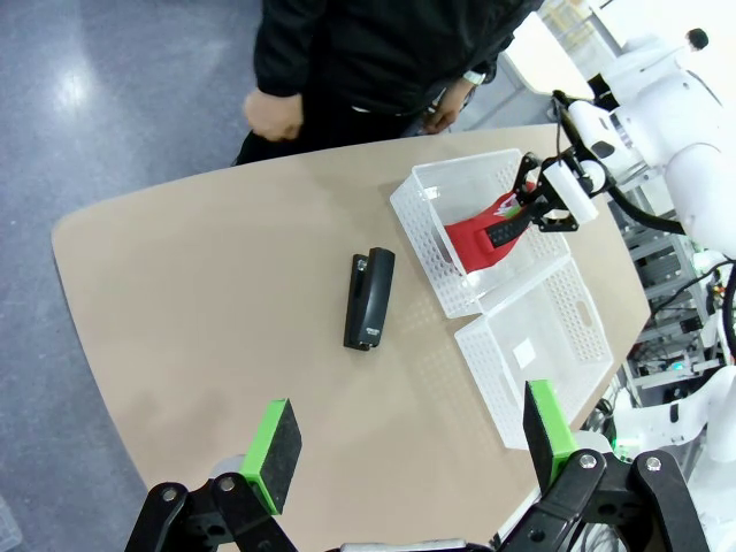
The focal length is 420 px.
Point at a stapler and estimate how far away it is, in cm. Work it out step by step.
Pixel: (368, 297)
Endpoints: (363, 349), (375, 247)
Size in the image = √((375 − 363)² + (349 − 247)²) = 103 px
True size ≈ 11.7 cm
Depth = focal length × true size / size in the image = 420 × 11.7 / 103 = 47.7 cm
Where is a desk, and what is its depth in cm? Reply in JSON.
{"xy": [206, 299], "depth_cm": 40.9}
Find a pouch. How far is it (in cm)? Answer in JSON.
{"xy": [478, 236], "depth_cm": 51.8}
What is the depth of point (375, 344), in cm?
46.2
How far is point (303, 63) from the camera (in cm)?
56.0
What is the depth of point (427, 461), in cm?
48.7
